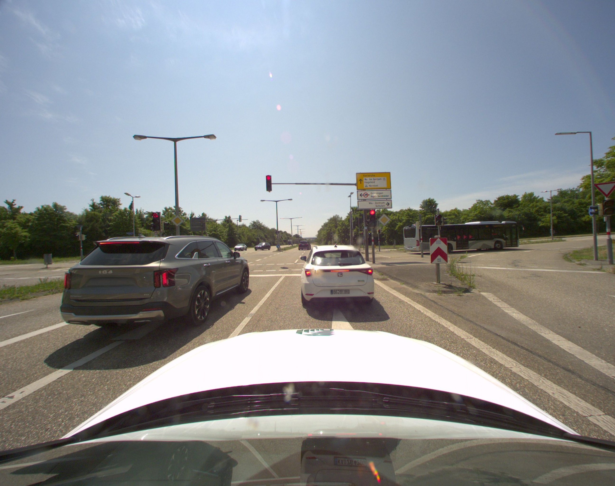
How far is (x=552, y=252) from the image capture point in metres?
19.4

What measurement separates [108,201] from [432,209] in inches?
2976

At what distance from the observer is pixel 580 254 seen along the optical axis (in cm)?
1553

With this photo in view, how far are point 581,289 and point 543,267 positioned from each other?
6.08m

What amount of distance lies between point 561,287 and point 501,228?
2138 cm

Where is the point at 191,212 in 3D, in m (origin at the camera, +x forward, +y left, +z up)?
(69.04, 36.14, 8.64)

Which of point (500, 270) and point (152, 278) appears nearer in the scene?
point (152, 278)

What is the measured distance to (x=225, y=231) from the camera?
7538 centimetres

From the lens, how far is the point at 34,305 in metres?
6.17

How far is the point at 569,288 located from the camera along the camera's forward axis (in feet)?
21.0

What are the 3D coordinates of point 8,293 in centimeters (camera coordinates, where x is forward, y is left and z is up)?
(676, 892, -151)

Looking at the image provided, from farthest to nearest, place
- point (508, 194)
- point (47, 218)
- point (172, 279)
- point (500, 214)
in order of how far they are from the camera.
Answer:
1. point (508, 194)
2. point (500, 214)
3. point (47, 218)
4. point (172, 279)

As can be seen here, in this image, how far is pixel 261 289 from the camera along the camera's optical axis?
7402mm

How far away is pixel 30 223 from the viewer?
42646 mm

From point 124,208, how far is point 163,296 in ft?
189

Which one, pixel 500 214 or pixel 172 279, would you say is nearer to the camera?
pixel 172 279

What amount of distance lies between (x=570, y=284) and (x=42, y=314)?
47.1ft

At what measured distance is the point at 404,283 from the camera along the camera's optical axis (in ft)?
25.5

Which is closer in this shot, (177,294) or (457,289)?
(177,294)

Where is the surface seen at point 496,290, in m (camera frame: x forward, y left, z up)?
(6.42, -5.16, -1.33)

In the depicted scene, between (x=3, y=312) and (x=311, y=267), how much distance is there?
746cm

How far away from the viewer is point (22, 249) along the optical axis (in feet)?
132

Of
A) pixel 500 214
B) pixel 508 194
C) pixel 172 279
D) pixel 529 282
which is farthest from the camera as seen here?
pixel 508 194
